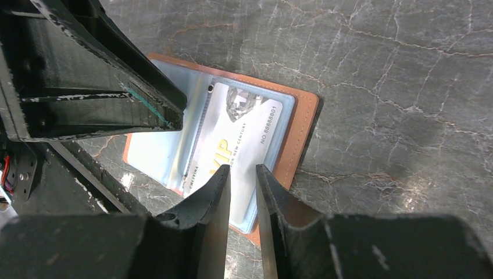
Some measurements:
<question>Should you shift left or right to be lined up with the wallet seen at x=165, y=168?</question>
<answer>left</answer>
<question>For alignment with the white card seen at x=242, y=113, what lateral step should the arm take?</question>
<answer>left: 0.1 cm</answer>
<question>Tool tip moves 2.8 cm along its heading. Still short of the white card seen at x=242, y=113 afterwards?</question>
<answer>yes</answer>
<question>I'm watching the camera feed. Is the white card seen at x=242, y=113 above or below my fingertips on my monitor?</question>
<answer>above</answer>
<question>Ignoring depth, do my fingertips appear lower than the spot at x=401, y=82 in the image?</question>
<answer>yes</answer>
